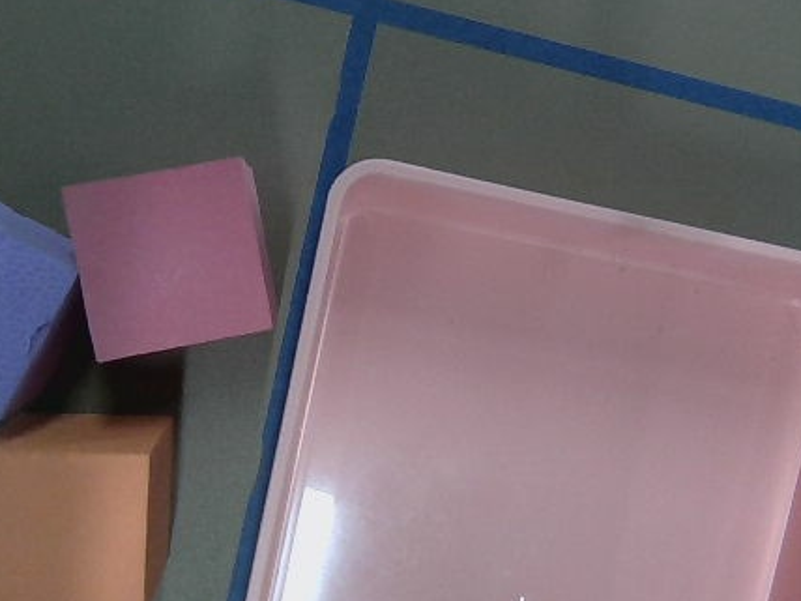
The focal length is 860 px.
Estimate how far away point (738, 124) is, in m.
0.371
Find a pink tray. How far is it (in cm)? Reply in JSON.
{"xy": [637, 487], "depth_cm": 37.9}
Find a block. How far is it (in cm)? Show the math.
Pixel: (167, 242)
Endpoints: (81, 274), (263, 240)
Span in the image = sqrt((263 - 81)^2 + (274 - 240)^2) = 185 px
Real span ≈ 6.1 cm
Depth = focal length * real span / span in the image = 860 * 6.1 / 185 = 28.4 cm
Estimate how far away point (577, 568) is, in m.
0.379
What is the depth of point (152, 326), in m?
0.293
